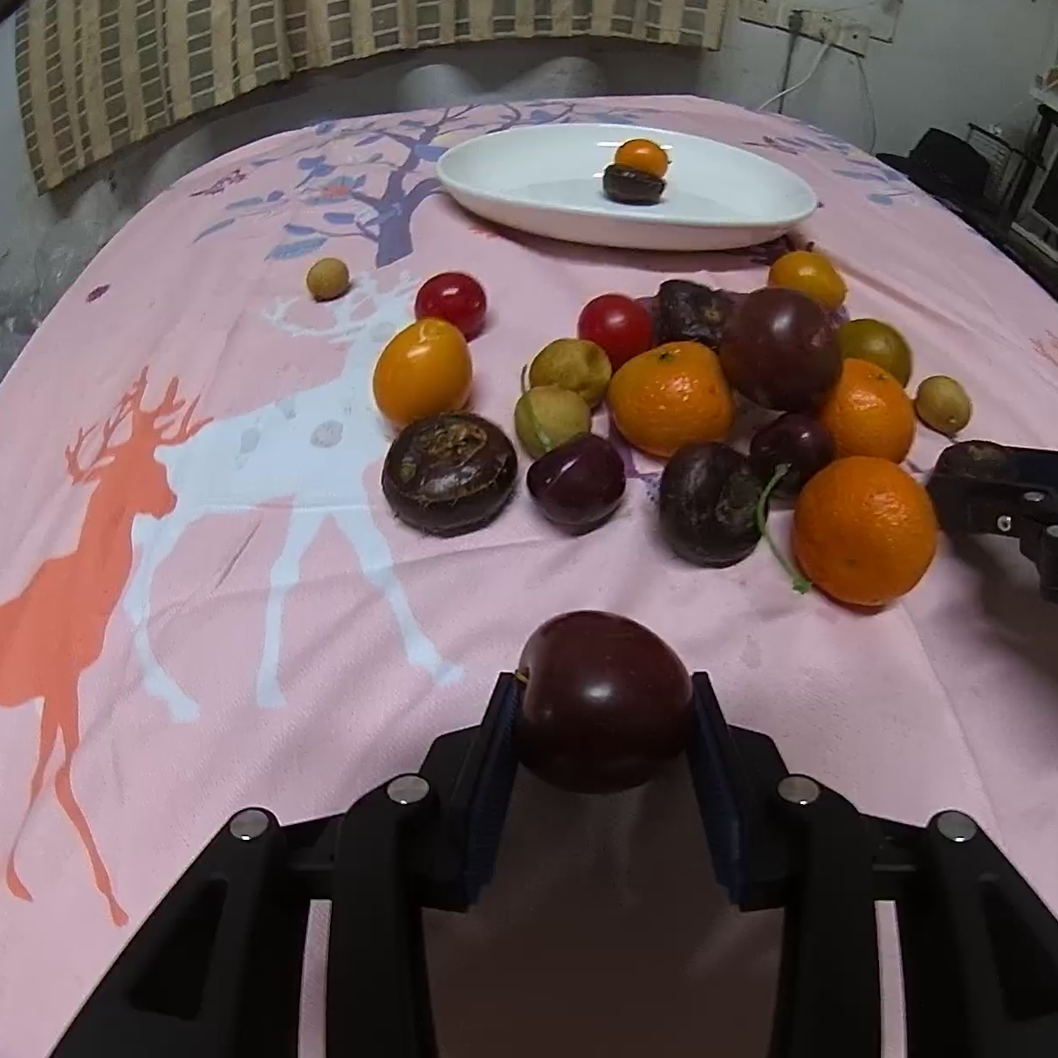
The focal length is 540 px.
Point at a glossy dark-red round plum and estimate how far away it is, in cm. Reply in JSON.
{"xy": [603, 697], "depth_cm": 9.4}
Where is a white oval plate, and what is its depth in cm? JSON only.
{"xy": [520, 201], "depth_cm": 22.3}
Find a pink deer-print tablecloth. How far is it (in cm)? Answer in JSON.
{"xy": [171, 594], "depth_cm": 13.6}
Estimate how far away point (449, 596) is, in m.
0.15
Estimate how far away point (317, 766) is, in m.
0.11
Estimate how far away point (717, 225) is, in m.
0.23
